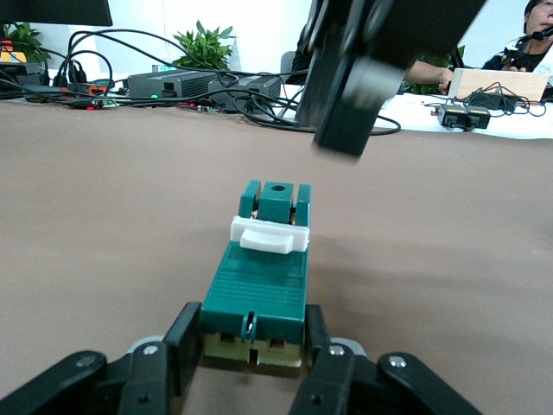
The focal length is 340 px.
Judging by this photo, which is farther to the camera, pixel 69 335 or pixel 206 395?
pixel 69 335

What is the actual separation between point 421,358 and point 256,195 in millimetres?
122

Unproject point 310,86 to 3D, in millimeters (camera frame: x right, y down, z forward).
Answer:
(18, -72, 192)

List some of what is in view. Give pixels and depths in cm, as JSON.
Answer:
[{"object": "load switch", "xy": [263, 281], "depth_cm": 15.6}, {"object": "white lever", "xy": [270, 234], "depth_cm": 16.5}]

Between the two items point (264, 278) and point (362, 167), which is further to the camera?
point (362, 167)

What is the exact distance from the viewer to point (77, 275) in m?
0.200

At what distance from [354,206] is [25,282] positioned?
0.812ft

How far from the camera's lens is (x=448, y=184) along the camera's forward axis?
0.363 meters

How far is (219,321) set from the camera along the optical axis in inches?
5.49

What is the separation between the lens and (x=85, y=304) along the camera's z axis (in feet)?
0.587

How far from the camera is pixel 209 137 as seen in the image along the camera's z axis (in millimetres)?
491

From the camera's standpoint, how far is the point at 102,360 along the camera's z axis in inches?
4.25

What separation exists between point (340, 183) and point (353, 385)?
0.263 meters

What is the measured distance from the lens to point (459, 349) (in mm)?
163

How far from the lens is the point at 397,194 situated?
0.332 meters

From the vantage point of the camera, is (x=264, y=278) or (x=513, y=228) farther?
(x=513, y=228)

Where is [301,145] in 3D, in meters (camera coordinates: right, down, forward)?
(0.032, -0.092, 0.472)

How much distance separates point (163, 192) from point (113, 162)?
0.367ft
